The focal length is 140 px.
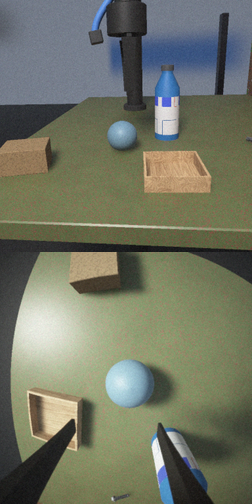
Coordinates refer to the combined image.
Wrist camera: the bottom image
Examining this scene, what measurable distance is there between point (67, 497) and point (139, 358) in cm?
44.8

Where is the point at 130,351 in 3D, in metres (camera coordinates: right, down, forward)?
(0.008, -0.041, 0.222)

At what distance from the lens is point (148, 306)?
20.8cm

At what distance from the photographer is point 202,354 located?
0.217 meters

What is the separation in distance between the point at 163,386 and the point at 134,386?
83 mm

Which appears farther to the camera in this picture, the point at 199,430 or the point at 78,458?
the point at 78,458

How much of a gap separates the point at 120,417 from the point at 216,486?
1.216ft

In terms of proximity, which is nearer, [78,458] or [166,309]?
[166,309]

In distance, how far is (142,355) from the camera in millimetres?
223

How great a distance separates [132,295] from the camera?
8.12 inches

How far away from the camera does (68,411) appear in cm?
24.2

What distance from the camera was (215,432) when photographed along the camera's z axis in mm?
241

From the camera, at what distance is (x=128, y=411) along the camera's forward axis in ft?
0.786

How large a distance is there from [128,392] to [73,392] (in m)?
0.121

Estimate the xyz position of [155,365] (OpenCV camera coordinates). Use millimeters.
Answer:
(48, -20, 224)

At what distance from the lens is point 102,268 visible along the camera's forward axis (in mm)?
157
